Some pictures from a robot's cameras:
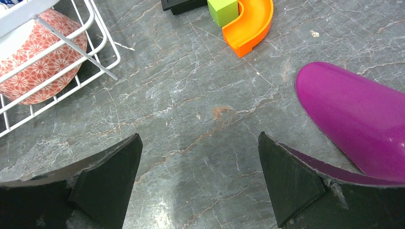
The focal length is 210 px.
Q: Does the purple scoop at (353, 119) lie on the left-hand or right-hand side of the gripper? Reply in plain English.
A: Right for the purple scoop at (353, 119).
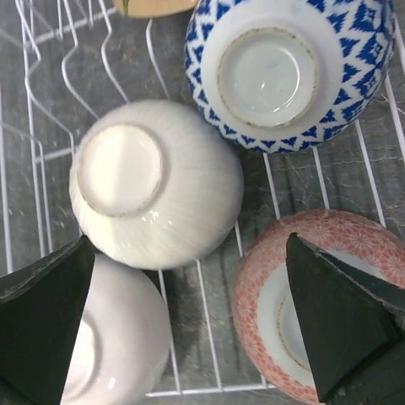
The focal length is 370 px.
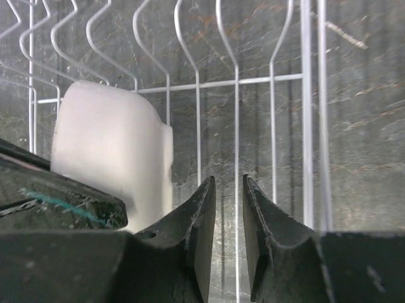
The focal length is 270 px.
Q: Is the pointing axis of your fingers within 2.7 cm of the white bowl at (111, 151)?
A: nope
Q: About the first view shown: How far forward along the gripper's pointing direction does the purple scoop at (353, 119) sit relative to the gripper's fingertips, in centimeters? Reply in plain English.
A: The purple scoop at (353, 119) is 0.9 cm ahead.
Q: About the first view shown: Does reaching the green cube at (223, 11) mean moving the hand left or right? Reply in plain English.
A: Going by the photo, right.
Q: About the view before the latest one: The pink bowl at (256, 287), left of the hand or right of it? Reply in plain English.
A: Right, no doubt.
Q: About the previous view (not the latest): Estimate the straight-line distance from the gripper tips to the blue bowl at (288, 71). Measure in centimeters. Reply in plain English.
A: My estimate: 9.1 cm.
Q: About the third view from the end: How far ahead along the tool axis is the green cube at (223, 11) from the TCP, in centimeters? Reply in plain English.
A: About 14.0 cm.
